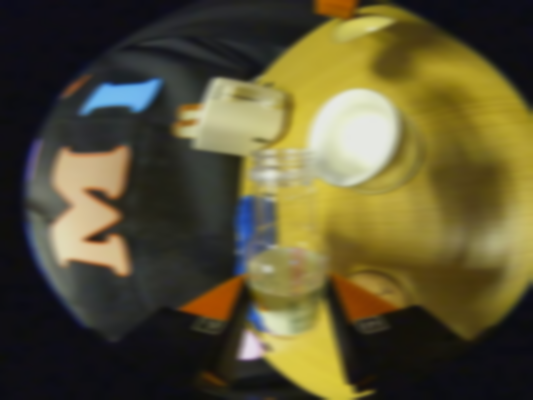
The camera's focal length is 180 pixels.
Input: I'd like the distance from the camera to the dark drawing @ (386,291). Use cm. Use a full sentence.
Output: From the lens, the dark drawing @ (386,291) is about 10.7 centimeters away.
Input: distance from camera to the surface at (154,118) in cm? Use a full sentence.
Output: The surface at (154,118) appears at a camera distance of 37.2 centimeters.
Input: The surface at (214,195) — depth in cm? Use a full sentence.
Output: Measured from the camera, the surface at (214,195) is 47.7 centimeters away.
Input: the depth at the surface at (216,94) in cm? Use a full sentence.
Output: The depth of the surface at (216,94) is 23.3 centimeters.
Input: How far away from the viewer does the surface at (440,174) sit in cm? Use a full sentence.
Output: From where the picture was taken, the surface at (440,174) is about 8.4 centimeters away.
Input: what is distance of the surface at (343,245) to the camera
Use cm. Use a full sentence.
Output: The surface at (343,245) appears at a camera distance of 16.7 centimeters.
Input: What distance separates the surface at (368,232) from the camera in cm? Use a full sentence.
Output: Measured from the camera, the surface at (368,232) is 14.2 centimeters away.
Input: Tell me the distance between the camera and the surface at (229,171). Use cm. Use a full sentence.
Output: The picture puts the surface at (229,171) at a depth of 50.6 centimeters.
